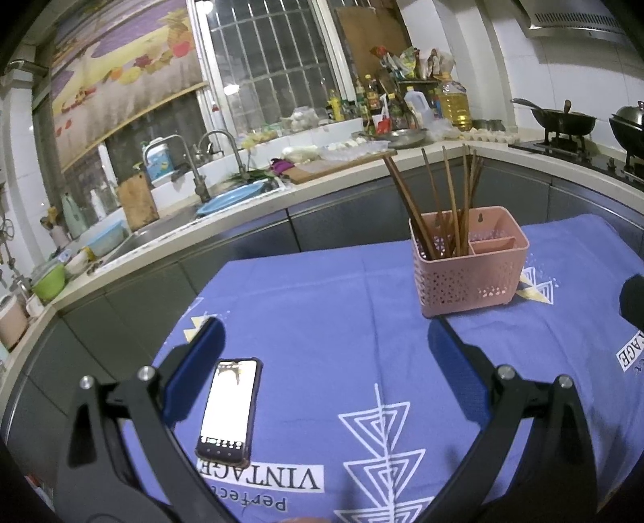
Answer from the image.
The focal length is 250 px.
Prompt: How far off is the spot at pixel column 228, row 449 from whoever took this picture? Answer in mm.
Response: 209 mm.

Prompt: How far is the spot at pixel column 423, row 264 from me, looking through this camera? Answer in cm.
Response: 28.3 cm.

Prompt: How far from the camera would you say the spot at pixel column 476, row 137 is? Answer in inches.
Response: 32.9 in.

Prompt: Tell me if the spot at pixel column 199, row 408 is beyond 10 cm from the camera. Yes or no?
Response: Yes.

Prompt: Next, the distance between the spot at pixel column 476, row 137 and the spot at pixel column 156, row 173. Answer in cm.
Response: 147.8 cm.

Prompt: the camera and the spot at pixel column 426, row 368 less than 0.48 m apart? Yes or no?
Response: Yes.

